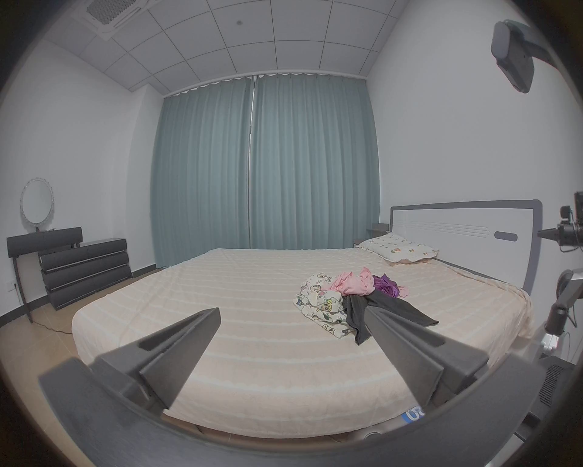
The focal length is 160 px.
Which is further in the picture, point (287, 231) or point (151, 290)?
point (287, 231)

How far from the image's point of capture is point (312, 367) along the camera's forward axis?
29.5 cm

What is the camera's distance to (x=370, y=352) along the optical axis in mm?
319

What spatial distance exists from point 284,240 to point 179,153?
1.97 metres

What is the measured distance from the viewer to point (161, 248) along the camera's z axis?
2008mm

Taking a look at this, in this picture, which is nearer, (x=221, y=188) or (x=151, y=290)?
(x=151, y=290)

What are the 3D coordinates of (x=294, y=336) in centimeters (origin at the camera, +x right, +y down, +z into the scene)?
(1.3, 29.9, 40.7)

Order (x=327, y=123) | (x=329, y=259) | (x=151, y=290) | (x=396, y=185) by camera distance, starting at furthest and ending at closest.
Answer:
(x=327, y=123)
(x=396, y=185)
(x=329, y=259)
(x=151, y=290)

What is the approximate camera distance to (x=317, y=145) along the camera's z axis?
182.7cm

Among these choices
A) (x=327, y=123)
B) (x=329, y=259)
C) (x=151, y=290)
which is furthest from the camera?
(x=327, y=123)

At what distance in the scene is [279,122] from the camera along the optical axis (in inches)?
70.70

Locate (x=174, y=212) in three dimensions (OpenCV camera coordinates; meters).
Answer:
(-1.660, -0.304, 1.936)

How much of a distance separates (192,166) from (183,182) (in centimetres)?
26.6

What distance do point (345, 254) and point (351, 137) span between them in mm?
1543

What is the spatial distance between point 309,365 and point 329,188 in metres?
1.86

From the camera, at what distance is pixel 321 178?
6.148 feet

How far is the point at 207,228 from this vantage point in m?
1.96

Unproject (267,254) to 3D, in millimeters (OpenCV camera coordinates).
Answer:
(-215, 191, 1445)

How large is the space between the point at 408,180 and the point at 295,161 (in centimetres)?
128.6

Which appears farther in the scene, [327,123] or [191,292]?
[327,123]

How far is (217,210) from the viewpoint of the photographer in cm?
192.9

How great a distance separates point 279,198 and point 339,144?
1.05m

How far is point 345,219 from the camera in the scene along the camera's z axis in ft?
6.38
